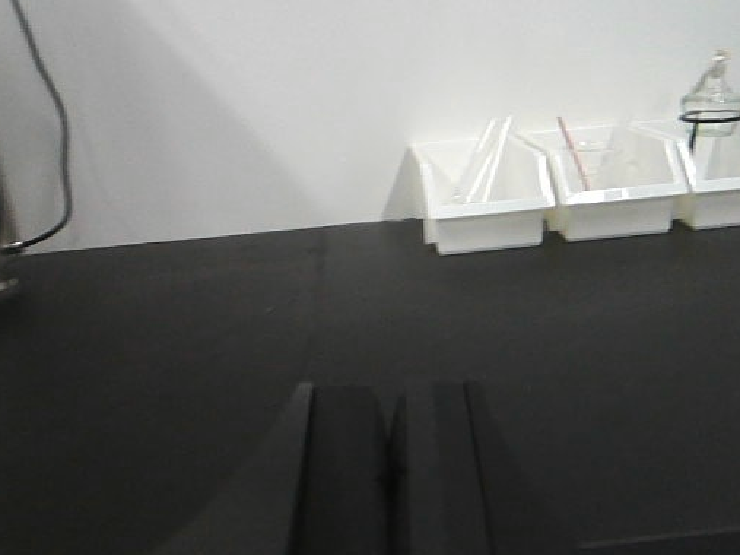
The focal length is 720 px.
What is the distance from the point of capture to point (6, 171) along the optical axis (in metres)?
1.047

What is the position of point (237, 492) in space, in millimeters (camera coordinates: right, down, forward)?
(-16, 26, 90)

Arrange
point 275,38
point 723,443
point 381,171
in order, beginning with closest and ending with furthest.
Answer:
point 723,443 → point 275,38 → point 381,171

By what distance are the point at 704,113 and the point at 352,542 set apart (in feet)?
3.175

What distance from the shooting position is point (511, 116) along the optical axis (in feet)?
3.459

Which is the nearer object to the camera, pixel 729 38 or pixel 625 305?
pixel 625 305

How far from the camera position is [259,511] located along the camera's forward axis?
3.36 inches

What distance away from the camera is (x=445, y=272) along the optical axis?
831 millimetres

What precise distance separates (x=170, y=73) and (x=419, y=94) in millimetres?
355

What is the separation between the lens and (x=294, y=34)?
100.5 centimetres

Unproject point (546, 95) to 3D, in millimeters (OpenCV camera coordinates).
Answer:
(260, -268, 1047)

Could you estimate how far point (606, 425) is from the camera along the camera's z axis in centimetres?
49.9

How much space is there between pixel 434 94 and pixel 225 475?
70.9 cm

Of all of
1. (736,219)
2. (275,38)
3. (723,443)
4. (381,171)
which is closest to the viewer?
(723,443)

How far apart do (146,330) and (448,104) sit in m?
0.550

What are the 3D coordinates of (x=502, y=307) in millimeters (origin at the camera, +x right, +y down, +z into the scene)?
(133, 30, 718)

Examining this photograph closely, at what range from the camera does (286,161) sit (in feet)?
3.483

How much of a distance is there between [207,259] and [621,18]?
674 mm

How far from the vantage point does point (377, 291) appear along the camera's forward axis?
2.604ft

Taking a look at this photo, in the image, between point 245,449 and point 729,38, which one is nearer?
point 245,449

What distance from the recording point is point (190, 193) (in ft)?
3.513

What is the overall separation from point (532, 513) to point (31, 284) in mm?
970

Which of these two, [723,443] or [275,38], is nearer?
[723,443]
